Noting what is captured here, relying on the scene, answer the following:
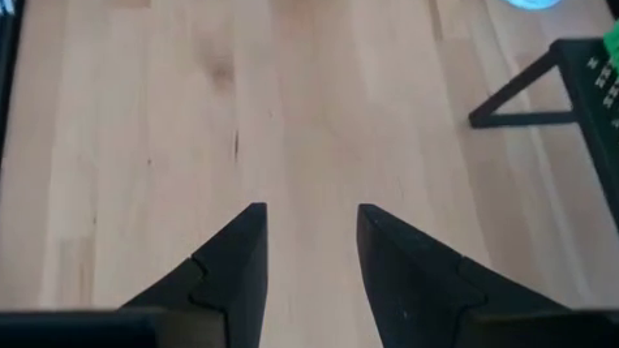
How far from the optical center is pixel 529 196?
1.497ft

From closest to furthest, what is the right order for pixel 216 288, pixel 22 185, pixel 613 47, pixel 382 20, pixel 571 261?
pixel 216 288 < pixel 613 47 < pixel 22 185 < pixel 571 261 < pixel 382 20

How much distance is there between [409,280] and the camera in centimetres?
7.8

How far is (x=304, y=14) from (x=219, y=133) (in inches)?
7.02

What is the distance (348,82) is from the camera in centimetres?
47.0

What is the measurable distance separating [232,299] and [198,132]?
388 millimetres

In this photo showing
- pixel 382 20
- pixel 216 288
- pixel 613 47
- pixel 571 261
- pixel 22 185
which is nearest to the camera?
pixel 216 288

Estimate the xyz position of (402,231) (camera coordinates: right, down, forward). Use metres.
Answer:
(0.019, 0.012, 0.090)

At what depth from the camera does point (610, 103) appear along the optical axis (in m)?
0.317

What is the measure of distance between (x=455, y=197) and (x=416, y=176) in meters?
0.044

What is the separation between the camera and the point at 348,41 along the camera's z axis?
1.596ft

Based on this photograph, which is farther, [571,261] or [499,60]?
[499,60]

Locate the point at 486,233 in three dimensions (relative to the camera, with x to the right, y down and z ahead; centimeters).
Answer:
(17.5, 5.9, 43.8)

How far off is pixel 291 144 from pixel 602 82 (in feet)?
0.867

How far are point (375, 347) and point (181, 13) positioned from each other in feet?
1.324

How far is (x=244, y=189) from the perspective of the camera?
16.47 inches

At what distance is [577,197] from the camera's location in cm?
46.3

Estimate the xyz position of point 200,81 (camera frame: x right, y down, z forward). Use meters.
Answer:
(-0.118, -0.100, 0.447)

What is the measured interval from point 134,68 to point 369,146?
26.6cm

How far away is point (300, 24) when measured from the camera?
485mm

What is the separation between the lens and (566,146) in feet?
1.575

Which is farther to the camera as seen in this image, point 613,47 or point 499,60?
point 499,60

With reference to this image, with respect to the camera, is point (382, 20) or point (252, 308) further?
point (382, 20)
